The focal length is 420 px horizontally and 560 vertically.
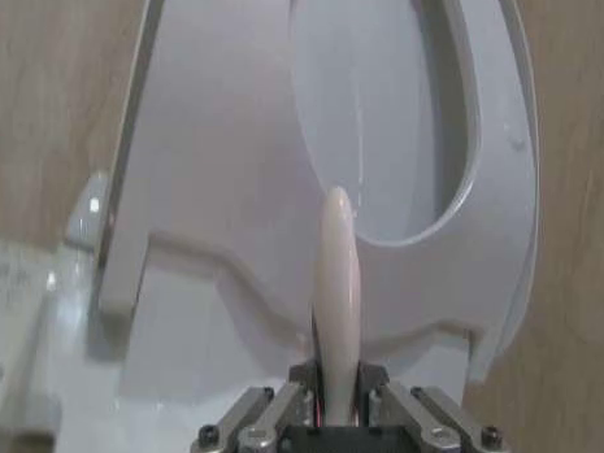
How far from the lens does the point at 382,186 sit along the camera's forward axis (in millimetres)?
430

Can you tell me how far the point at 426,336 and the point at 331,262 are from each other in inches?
10.45

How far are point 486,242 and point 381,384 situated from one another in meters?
0.29

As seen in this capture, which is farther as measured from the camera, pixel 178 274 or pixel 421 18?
pixel 421 18

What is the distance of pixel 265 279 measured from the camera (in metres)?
0.34

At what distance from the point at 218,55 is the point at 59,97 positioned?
1.225ft

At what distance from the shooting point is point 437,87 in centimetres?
44.7

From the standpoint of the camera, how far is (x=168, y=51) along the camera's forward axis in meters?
0.30

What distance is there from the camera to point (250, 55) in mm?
315

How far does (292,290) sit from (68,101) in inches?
16.40

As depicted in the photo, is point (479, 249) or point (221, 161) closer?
point (221, 161)

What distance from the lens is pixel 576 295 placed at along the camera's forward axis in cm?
65.8

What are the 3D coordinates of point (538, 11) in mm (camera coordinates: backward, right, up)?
(-839, 474, 325)

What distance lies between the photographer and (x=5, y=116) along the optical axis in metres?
0.55

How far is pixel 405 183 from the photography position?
43.5 cm

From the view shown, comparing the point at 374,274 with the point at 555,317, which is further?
the point at 555,317

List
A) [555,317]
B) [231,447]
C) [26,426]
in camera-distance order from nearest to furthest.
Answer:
[231,447] < [26,426] < [555,317]

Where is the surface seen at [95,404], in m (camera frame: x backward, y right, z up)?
(-0.285, -0.138, -0.089)

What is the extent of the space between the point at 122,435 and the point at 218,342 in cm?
8.2

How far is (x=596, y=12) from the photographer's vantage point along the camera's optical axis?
72.9 centimetres

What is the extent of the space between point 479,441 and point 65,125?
0.60 m

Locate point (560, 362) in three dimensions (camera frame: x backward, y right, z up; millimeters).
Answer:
(-657, 416, -165)

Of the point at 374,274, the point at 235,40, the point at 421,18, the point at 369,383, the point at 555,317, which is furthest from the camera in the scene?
the point at 555,317
